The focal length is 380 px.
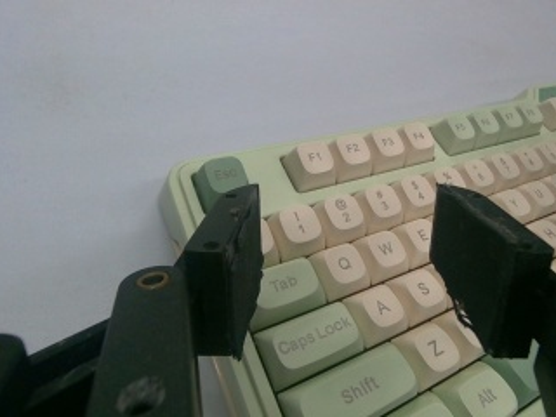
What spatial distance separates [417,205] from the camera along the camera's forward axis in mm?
151

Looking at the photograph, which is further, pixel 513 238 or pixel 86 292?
pixel 86 292

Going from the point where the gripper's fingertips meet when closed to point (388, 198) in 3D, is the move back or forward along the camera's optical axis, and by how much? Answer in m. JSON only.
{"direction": "forward", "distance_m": 0.039}

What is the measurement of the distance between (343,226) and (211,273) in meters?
0.076

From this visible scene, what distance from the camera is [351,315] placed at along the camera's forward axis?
0.124 m

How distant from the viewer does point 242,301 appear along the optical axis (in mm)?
81

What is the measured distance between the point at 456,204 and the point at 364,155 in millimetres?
76

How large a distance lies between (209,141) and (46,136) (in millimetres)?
77

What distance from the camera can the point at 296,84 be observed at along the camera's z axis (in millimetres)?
252

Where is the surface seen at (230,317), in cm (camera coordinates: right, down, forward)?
(-0.9, 2.1, 7.4)

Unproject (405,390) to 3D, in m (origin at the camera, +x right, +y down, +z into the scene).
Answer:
(0.038, 0.054, 0.109)

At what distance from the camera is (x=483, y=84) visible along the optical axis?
294 mm

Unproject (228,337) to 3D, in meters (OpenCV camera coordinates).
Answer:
(-0.009, 0.025, 0.075)

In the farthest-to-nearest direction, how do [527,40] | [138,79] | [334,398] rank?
[527,40] > [138,79] > [334,398]

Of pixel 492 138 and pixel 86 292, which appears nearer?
pixel 86 292

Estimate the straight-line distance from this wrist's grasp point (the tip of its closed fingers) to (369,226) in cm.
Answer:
4.0

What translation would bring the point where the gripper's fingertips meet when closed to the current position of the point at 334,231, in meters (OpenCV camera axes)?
(0.002, 0.007, 0.028)

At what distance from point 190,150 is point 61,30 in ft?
0.433

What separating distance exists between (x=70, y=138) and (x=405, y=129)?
0.163 metres

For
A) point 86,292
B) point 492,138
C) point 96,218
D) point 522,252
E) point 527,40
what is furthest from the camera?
point 527,40

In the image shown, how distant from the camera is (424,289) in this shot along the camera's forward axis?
130 millimetres

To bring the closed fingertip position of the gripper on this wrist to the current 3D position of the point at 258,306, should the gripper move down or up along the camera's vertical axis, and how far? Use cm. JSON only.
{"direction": "down", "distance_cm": 2.8}

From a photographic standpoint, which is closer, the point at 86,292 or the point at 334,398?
the point at 334,398

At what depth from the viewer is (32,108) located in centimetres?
20.2

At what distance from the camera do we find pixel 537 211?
0.547 ft

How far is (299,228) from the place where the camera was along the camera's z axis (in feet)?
0.442

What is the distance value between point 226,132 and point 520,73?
27.5 centimetres
